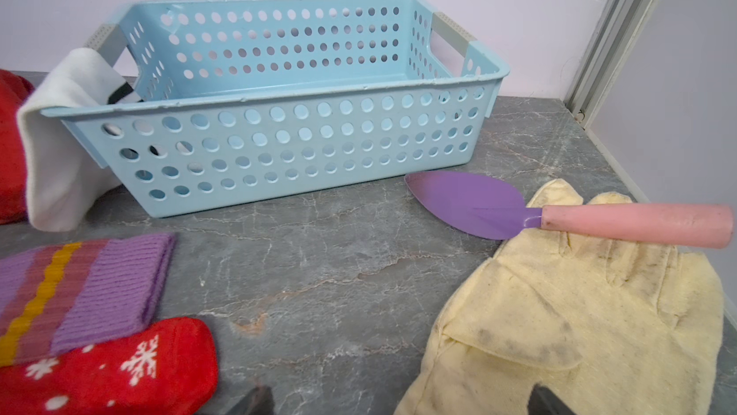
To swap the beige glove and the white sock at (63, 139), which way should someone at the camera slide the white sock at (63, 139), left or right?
Right
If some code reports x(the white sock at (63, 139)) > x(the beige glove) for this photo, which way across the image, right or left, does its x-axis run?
Left
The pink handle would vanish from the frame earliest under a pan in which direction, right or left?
Left
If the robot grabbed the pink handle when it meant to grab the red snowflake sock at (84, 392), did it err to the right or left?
Right
